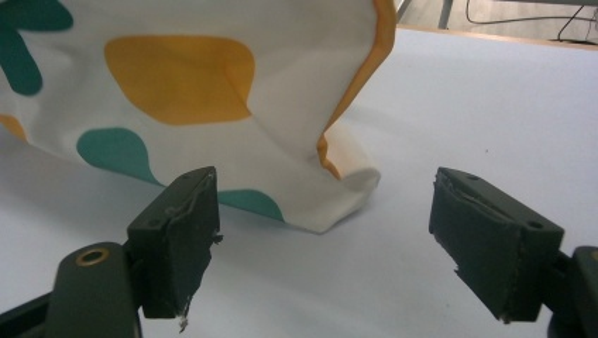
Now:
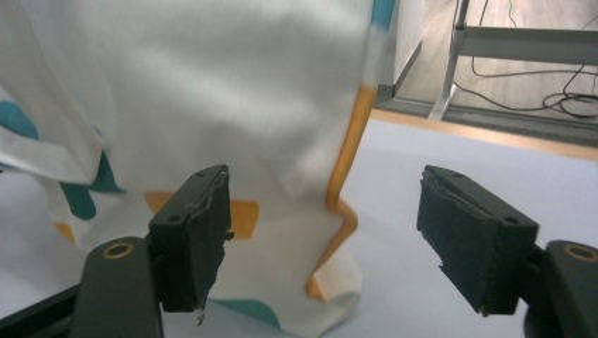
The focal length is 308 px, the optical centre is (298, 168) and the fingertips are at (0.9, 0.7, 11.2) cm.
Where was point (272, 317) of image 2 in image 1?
[274, 209]
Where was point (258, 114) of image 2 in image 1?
out of view
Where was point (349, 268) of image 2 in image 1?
[362, 150]
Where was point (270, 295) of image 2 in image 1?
[269, 182]
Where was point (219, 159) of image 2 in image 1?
out of view
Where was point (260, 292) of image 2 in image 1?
[257, 179]
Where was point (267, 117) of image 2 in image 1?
out of view
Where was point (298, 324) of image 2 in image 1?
[305, 214]
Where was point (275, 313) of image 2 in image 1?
[277, 203]
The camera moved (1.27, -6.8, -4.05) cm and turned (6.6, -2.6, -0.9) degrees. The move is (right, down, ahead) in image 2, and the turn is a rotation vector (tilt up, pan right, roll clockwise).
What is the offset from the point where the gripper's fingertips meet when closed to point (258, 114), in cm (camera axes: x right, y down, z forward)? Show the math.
Same point in image 1: out of view, so can't triangulate
Depth by eye ≈ 13.4 cm
Right of the camera = (x - centre x) * depth / focal length = (258 - 298) * 13.4 / 308 = -1.7 cm
Down from the camera = (y - centre y) * depth / focal length = (114 - 168) * 13.4 / 308 = -2.3 cm
Offset = (right, down, depth) - fingertips = (-1.7, -2.3, 13.4) - (0.9, 0.7, 11.2) = (-2.6, -3.0, 2.2) cm
Would closing now pinch that exact spot? no
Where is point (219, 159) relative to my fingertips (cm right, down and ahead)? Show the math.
Same point in image 1: out of view, so can't triangulate
Depth by eye ≈ 14.2 cm
Right of the camera = (x - centre x) * depth / focal length = (219 - 298) * 14.2 / 308 = -3.6 cm
Down from the camera = (y - centre y) * depth / focal length = (159 - 168) * 14.2 / 308 = -0.4 cm
Offset = (right, down, depth) - fingertips = (-3.6, -0.4, 14.2) - (0.9, 0.7, 11.2) = (-4.5, -1.1, 3.0) cm
Would closing now pinch that exact spot? no
